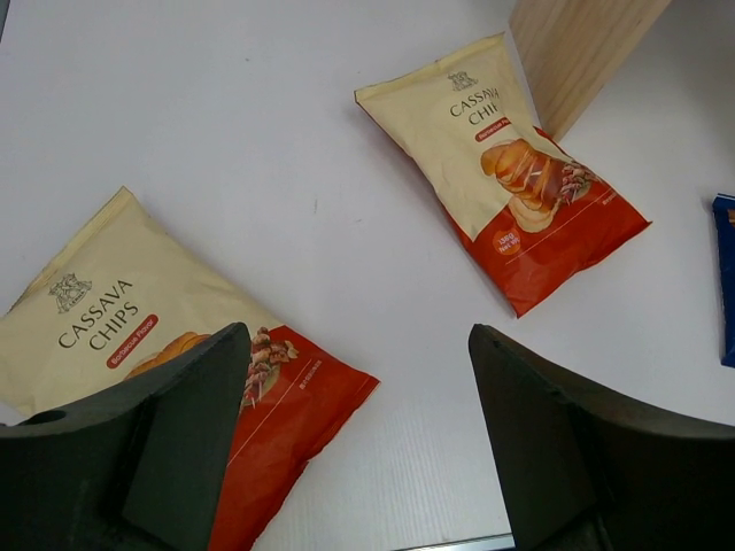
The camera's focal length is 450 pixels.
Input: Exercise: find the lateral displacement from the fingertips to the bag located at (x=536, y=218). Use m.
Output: 0.162 to the right
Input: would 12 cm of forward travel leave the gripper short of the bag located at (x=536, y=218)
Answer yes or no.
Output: yes
